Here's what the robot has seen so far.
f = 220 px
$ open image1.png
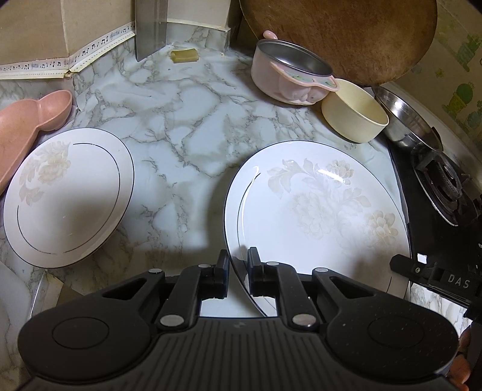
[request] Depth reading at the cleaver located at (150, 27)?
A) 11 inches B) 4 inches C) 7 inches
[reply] A
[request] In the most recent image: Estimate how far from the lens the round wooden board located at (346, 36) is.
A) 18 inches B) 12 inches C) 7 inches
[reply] B
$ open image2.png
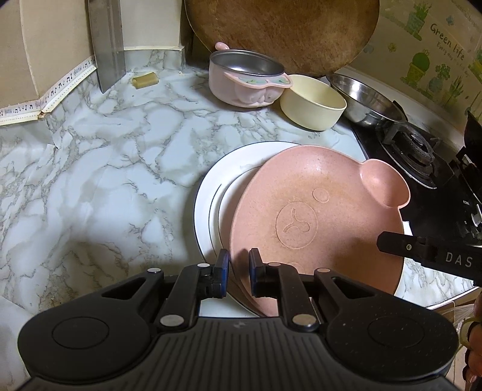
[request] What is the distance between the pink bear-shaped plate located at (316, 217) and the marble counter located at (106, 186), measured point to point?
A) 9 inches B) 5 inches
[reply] A
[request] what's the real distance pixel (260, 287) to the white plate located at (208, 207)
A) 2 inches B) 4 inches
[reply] B
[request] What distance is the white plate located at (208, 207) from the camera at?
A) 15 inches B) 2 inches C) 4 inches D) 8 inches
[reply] D
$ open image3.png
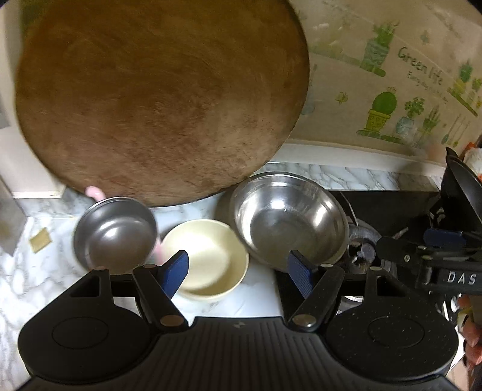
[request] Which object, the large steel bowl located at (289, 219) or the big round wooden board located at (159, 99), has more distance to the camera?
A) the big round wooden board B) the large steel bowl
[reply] B
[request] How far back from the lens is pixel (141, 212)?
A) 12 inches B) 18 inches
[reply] A
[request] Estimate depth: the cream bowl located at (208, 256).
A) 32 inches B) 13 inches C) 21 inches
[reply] B
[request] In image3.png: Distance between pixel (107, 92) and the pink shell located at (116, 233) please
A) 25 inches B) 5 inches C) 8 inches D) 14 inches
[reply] C
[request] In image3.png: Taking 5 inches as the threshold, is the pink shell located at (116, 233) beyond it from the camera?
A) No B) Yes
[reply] B
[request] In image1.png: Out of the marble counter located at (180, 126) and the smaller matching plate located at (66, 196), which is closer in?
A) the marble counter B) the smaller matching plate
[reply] B
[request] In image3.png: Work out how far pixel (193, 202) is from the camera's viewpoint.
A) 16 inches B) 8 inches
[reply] A
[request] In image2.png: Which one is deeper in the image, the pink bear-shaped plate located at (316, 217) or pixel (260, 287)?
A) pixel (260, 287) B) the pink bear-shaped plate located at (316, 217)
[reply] B
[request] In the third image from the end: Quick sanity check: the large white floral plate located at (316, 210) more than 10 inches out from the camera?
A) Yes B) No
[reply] B
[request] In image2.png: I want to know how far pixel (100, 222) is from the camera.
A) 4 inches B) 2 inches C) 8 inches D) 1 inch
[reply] C
